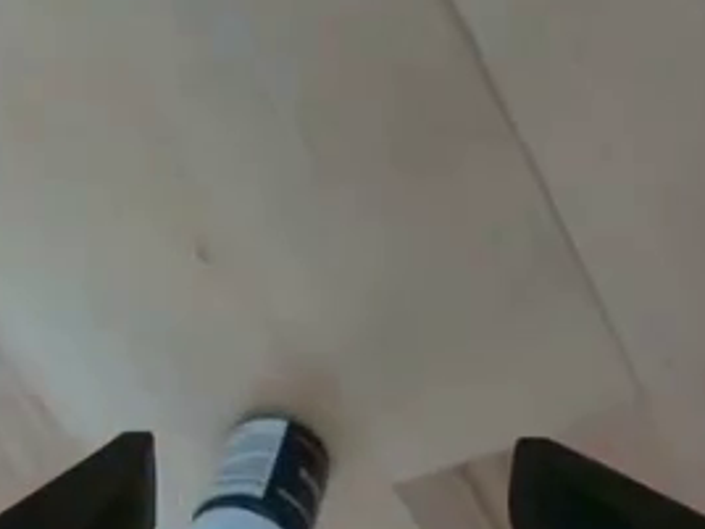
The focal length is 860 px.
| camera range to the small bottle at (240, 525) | 12cm |
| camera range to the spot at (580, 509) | 9cm |
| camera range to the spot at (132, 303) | 13cm |
